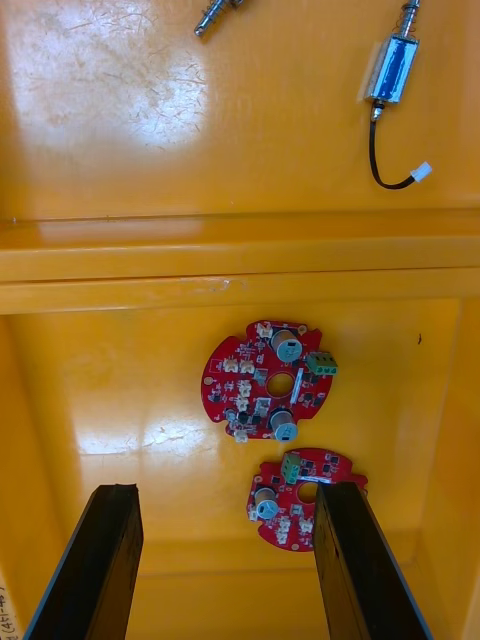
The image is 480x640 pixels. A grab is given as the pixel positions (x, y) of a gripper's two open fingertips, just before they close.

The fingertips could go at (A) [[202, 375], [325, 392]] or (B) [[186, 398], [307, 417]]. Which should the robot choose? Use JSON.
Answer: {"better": "B", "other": "slips"}

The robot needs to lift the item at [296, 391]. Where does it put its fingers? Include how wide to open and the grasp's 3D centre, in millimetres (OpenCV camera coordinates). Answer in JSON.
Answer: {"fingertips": [[192, 422], [310, 422]], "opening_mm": 84, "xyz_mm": [15, 80, 282]}

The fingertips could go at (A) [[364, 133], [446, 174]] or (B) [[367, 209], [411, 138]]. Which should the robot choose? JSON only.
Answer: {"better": "A", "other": "blocked"}

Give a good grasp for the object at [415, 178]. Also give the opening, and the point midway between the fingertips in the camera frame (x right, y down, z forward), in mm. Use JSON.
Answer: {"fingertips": [[358, 169], [423, 156]], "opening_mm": 35, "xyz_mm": [87, -80, 211]}

